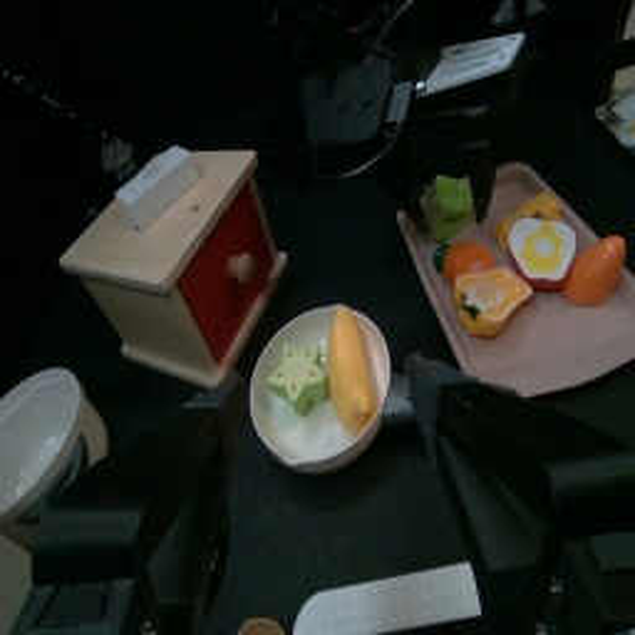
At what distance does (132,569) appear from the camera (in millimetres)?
68

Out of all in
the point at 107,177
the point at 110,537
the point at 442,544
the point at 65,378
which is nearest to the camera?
the point at 110,537

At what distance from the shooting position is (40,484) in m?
0.29

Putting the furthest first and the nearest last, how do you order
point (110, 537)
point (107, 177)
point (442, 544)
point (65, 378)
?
point (107, 177)
point (65, 378)
point (442, 544)
point (110, 537)

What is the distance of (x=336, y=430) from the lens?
300 millimetres

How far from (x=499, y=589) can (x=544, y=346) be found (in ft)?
0.81

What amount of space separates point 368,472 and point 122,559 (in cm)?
23.4

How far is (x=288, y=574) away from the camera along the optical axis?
261mm

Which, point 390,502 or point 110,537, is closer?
point 110,537

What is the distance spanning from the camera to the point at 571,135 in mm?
450

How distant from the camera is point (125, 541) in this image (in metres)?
0.07

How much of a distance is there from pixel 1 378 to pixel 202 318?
0.35 m

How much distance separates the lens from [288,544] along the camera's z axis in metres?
0.27

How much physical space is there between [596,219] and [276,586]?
37.4 cm

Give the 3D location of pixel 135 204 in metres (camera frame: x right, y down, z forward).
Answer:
(-0.159, -0.075, 0.335)

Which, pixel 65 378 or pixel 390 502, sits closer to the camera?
pixel 390 502

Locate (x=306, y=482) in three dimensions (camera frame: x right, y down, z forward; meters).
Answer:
(-0.009, 0.092, 0.294)

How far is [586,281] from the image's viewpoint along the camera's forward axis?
30.7 centimetres

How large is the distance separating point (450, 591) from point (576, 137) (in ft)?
1.39

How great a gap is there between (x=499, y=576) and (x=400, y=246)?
338 millimetres

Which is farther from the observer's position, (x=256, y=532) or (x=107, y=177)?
(x=107, y=177)

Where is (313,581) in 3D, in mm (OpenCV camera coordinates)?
(-3, 129, 254)

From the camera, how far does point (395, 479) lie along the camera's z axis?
0.28m
